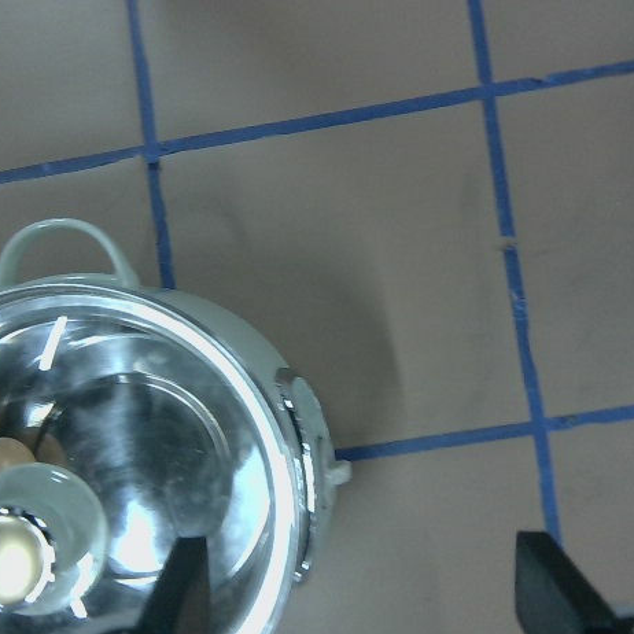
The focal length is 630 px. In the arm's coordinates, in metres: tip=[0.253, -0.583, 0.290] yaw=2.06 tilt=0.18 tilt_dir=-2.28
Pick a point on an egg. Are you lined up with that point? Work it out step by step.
Egg: pixel (2, 453)
Where the gripper would land: (358, 441)
Offset right in the image ≈ -0.220 m
Offset up in the image ≈ 0.002 m
Image right, in the arm's axes = (cos(yaw), sin(yaw)) = (cos(2.06), sin(2.06)) = (-0.470, 0.883)
Image up, in the arm's axes = (-sin(yaw), cos(yaw)) = (-0.883, -0.470)
Move = offset right × image right + offset up × image up = -0.220 × (-0.470, 0.883) + 0.002 × (-0.883, -0.470) = (0.102, -0.195) m
New position = tip + move = (0.253, -0.583) + (0.102, -0.195) = (0.355, -0.778) m
Length of the move = √(0.102² + (-0.195)²) = 0.220 m
Lined up (within 0.02 m)? 0.220 ≥ 0.02, so no
